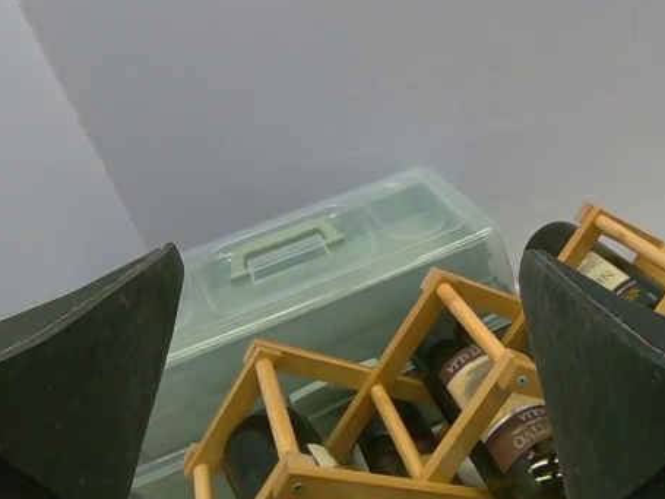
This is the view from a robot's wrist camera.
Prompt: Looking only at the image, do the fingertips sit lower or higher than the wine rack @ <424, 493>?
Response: higher

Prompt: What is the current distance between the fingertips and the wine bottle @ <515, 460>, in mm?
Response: 288 millimetres

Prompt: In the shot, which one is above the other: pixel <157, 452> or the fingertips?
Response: the fingertips

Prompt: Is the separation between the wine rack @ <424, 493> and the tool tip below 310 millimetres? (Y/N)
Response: Y

